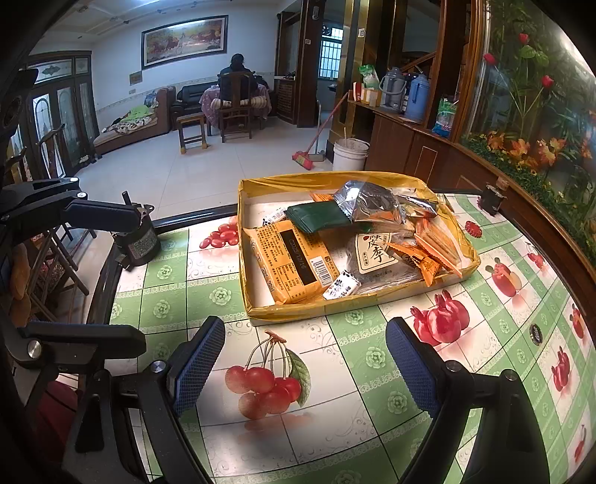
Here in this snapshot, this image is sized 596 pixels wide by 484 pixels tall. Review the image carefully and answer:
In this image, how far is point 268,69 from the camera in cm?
343.0

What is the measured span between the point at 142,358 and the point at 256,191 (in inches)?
9.76

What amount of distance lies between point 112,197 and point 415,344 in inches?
107.79

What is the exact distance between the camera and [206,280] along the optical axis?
236 mm

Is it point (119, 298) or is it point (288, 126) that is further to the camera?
point (288, 126)

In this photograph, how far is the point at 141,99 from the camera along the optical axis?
118.78 inches

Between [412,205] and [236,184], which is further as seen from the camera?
[236,184]

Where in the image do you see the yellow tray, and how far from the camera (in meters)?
(454, 228), 0.284 meters

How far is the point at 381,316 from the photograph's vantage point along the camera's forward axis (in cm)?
22.1

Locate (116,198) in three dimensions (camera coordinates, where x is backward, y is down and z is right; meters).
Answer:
(-1.712, -0.596, -1.935)

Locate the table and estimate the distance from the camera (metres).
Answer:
(358,417), 0.150 metres

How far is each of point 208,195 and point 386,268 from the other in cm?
183.4

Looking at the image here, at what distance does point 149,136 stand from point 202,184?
9.139ft

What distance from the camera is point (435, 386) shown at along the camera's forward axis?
55mm

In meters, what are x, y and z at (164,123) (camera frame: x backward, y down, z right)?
(-3.103, -2.454, -2.576)

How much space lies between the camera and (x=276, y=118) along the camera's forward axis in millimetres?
3718

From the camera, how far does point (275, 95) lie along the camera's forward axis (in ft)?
11.614

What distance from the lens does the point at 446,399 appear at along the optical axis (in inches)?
1.92

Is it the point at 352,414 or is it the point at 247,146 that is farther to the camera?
the point at 247,146
